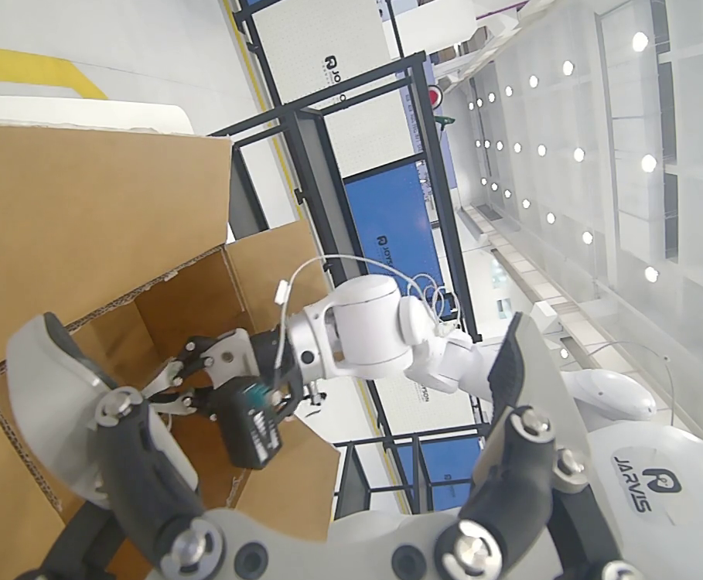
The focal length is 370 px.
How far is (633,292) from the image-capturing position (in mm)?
4992

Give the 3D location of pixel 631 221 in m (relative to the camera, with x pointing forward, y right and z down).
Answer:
(4.692, 3.493, -0.854)

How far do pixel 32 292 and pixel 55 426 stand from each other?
0.15 meters

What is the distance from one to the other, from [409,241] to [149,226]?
2950 millimetres

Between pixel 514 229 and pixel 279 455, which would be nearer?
pixel 279 455

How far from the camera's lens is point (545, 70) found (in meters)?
5.13

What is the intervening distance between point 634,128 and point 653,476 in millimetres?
5255

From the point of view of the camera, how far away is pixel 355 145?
2941mm

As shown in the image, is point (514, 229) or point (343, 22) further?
point (514, 229)

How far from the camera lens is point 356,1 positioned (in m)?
2.57

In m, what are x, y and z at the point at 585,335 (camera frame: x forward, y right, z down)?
(5.379, 3.347, 0.648)

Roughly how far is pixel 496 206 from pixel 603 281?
2122 millimetres

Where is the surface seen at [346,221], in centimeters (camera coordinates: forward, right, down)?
(133.5, -1.7, -24.4)

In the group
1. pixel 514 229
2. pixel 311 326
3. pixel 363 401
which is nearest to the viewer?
pixel 311 326

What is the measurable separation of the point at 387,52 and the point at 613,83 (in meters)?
3.31

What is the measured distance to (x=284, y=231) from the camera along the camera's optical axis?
1.581ft

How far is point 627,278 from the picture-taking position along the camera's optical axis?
500.4cm

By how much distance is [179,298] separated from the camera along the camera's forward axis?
469 mm

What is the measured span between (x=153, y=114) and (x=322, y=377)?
55.3 centimetres

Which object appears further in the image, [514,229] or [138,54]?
[514,229]

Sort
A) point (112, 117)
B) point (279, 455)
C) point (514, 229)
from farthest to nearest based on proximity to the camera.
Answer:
1. point (514, 229)
2. point (112, 117)
3. point (279, 455)

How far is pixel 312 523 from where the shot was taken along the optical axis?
404 millimetres

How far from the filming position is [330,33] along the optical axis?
2.67m
